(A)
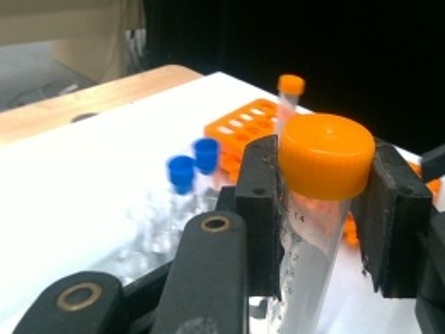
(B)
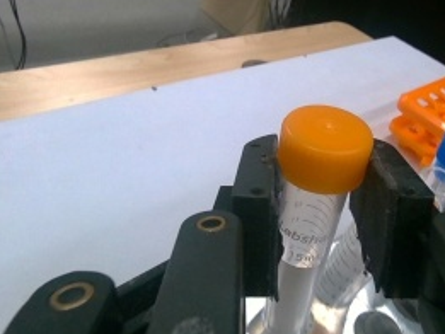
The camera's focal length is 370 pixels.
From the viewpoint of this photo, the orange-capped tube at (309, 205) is 4 inches away.
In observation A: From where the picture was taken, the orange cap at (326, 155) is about 3 inches away.
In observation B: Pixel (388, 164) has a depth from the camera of 3 inches.
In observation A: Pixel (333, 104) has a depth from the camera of 47 inches.
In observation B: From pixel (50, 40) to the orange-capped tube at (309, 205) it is 77 inches.
